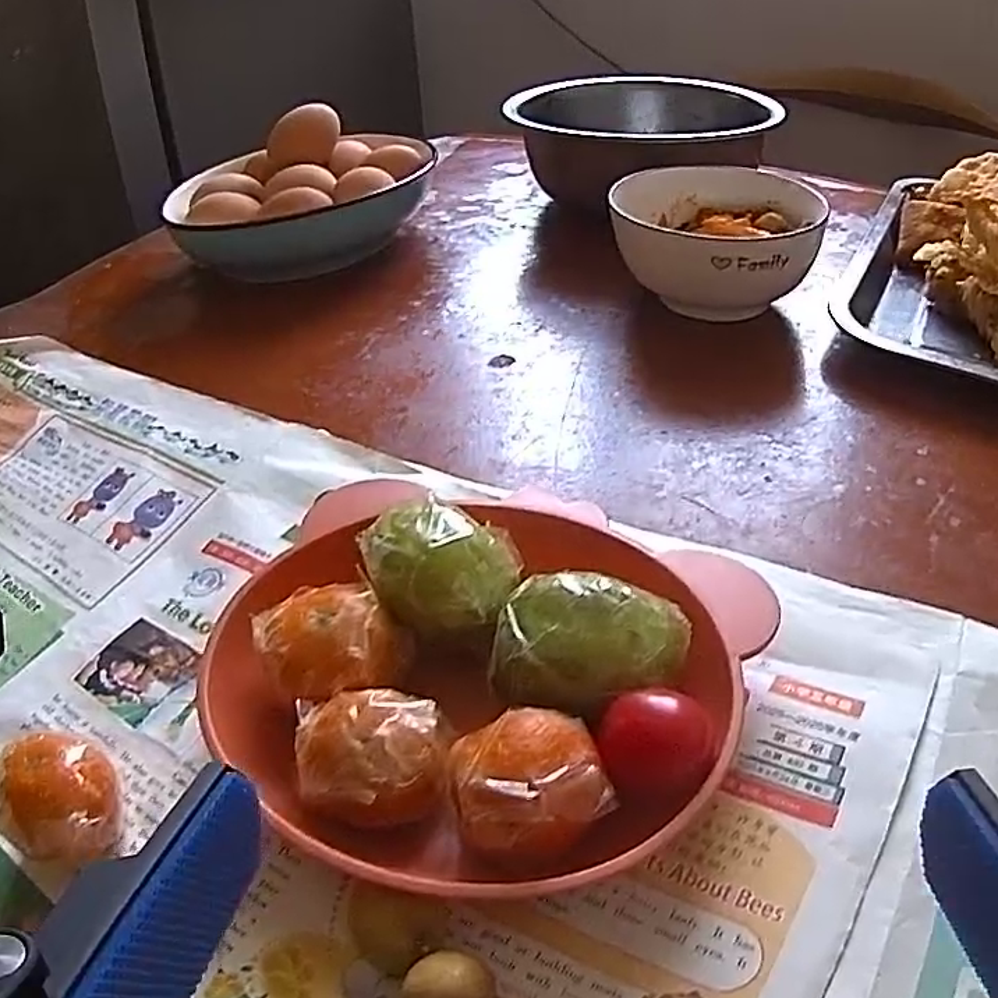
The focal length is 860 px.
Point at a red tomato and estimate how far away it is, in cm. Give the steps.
Position in the image: (657, 736)
Edges: (597, 742), (717, 742)
Apparent size = 717 - 597 = 120 px
True size: about 3.0 cm
Depth = focal length * true size / apparent size = 860 * 3.0 / 120 = 21.5 cm
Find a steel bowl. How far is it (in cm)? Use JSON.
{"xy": [602, 151], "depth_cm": 47.1}
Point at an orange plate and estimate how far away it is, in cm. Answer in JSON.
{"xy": [735, 611], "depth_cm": 25.0}
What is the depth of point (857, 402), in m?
0.38
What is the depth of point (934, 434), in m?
0.36
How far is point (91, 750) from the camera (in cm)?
21.0
